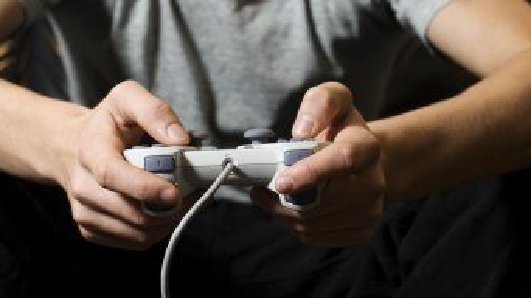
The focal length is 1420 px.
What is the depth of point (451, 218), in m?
1.327
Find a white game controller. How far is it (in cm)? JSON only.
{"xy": [215, 159], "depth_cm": 106.6}
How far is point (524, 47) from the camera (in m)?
1.435
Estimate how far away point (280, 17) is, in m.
1.579
